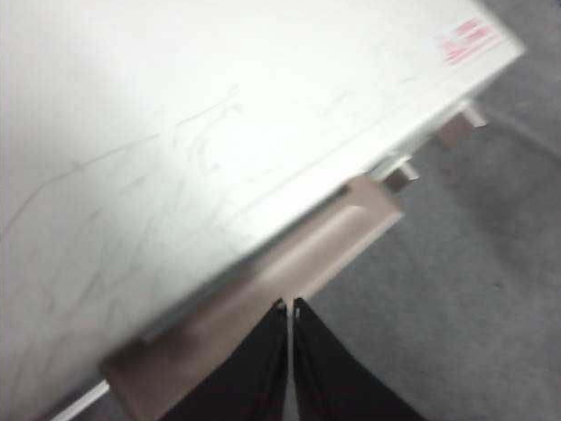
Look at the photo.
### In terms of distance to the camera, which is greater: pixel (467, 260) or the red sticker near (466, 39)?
Pixel (467, 260).

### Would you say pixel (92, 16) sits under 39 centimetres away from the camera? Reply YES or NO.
YES.

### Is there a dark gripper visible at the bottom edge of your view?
Yes, a dark gripper shows at the bottom edge.

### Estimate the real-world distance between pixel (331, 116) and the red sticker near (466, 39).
Roughly 11.1 centimetres.

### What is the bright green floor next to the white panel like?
The floor isn't bright green; it is dark grey.

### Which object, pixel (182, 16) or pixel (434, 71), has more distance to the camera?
Pixel (434, 71).

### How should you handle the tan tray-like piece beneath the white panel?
Grip its rim and move it gently.

